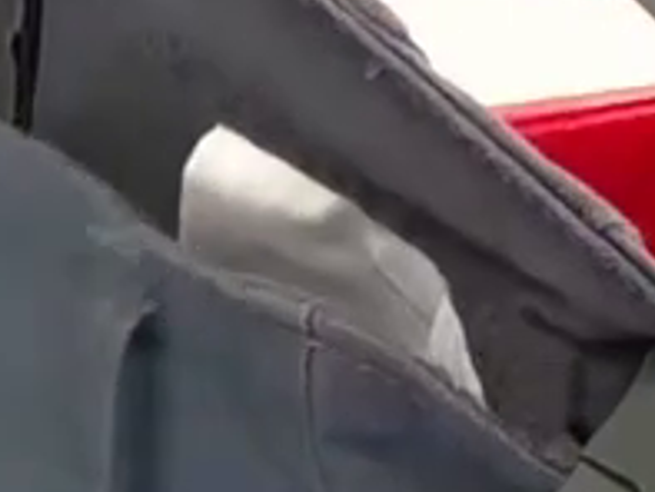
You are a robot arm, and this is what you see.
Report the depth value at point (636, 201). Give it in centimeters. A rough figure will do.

approx. 84 centimeters

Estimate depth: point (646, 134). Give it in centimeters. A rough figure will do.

approx. 78 centimeters

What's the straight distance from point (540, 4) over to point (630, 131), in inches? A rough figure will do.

approx. 28 inches

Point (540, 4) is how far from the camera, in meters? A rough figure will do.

approx. 1.43 meters

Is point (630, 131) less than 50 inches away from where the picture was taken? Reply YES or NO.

YES

